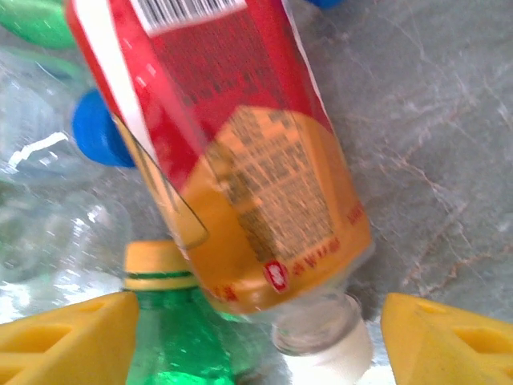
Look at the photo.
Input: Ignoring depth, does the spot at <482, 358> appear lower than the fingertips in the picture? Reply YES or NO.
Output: YES
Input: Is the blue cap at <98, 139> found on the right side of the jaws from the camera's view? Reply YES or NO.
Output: NO
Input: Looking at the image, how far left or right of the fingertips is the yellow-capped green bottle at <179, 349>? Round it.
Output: left by 0.03m
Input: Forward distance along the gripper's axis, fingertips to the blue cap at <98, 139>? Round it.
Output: about 0.04m
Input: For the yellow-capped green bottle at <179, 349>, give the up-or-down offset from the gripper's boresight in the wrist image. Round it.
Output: down by 0.04m
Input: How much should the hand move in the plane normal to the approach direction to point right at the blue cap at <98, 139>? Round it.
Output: left by 0.06m / up by 0.04m
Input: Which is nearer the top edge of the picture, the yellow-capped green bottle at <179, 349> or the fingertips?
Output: the fingertips
